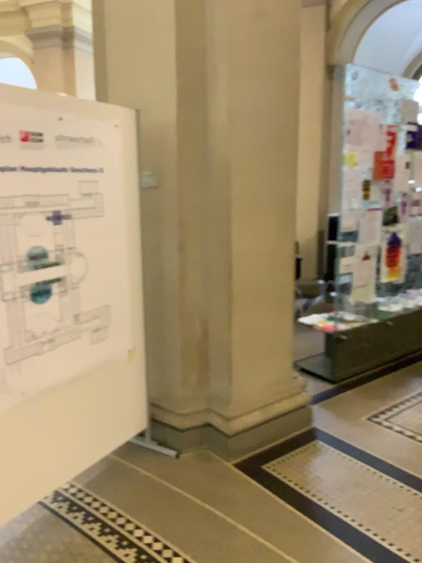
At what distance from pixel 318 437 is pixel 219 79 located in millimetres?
2164

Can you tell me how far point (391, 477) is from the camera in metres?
2.53

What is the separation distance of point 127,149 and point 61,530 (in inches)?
73.3

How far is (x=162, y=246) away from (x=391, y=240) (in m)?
2.24

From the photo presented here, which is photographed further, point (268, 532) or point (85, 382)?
point (85, 382)

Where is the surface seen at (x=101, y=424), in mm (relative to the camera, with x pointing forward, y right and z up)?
(2475, -579, -755)

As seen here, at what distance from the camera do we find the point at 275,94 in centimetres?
265

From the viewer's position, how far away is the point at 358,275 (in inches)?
151

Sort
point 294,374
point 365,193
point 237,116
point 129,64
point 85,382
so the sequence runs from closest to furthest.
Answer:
point 85,382 < point 237,116 < point 129,64 < point 294,374 < point 365,193

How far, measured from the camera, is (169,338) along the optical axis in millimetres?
2828

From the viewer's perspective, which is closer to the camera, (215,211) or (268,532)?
(268,532)

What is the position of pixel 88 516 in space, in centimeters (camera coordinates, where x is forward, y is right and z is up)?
(225, -59, -112)

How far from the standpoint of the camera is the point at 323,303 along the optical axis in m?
4.45

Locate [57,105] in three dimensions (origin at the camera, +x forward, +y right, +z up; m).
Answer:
(2.04, -0.67, 0.75)

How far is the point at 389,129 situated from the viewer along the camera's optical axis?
12.3 ft

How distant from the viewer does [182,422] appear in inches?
112

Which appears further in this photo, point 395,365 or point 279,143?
point 395,365

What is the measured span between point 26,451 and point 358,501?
5.23ft

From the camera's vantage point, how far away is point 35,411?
2094 millimetres

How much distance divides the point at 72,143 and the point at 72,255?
1.66 ft

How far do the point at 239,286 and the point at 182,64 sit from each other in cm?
124

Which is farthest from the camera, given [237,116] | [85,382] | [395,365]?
[395,365]

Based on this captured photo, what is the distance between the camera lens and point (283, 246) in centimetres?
283
